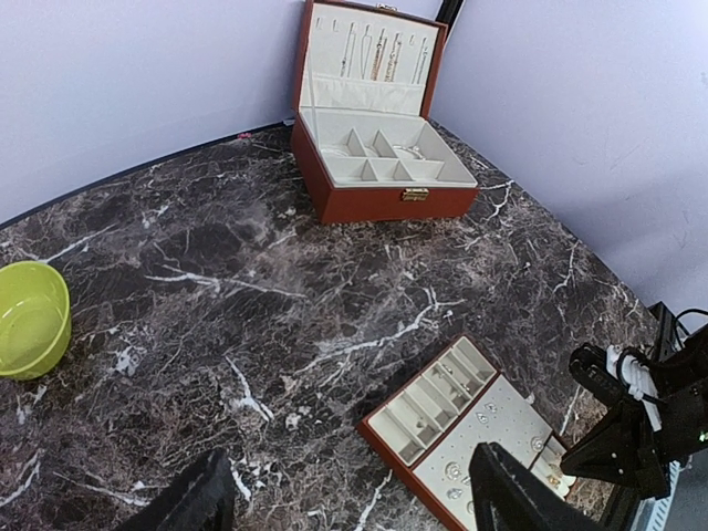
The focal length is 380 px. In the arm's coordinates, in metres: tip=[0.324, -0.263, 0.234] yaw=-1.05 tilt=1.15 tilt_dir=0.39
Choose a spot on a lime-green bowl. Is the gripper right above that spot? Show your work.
Lime-green bowl: at (35, 315)
Going straight down, the gripper lands at: (276, 513)
Offset right in the picture ≈ -0.252 m
Offset up in the picture ≈ 0.128 m
Picture right, in the arm's axes = (cos(yaw), sin(yaw)) = (cos(-1.05), sin(-1.05)) = (0.498, -0.867)
Picture up, in the arm's axes = (-sin(yaw), cos(yaw)) = (0.867, 0.498)
Move = offset right · picture right + offset up · picture up = -0.252 · (0.498, -0.867) + 0.128 · (0.867, 0.498) = (-0.015, 0.282) m
Goal = tip + move = (0.324, -0.263) + (-0.015, 0.282) = (0.309, 0.019) m
Length of the move = √((-0.015)² + 0.282²) = 0.282 m
Lined up (within 0.02 m)? 0.282 ≥ 0.02, so no
